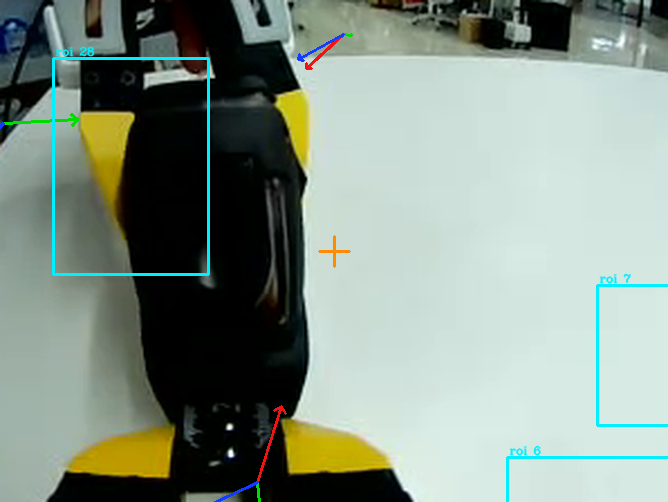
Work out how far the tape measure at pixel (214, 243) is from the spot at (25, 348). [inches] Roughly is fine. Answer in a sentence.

The 3D distance between the tape measure at pixel (214, 243) and the spot at (25, 348) comes to 4 inches.

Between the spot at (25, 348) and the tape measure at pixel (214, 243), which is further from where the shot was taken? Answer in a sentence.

In terms of distance to the camera, between the tape measure at pixel (214, 243) and the spot at (25, 348) the larger belongs to the spot at (25, 348).

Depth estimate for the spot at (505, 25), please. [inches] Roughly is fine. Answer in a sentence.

The spot at (505, 25) is at a depth of 156 inches.

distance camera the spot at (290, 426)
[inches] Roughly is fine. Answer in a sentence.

The spot at (290, 426) has a depth from the camera of 4 inches.

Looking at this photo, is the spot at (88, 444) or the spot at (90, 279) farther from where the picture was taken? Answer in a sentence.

Of the spot at (88, 444) and the spot at (90, 279), the more remote from the camera is the spot at (90, 279).

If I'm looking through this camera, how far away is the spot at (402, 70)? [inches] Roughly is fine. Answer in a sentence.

The z-distance from the camera to the spot at (402, 70) is 19 inches.

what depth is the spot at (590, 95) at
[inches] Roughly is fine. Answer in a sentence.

The spot at (590, 95) is at a depth of 18 inches.

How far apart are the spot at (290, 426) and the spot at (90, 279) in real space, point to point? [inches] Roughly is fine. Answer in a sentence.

The straight-line distance between the spot at (290, 426) and the spot at (90, 279) is 5 inches.

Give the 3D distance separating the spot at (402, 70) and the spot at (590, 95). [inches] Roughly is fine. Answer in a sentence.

Measured in 3D, the distance from the spot at (402, 70) to the spot at (590, 95) is 9 inches.

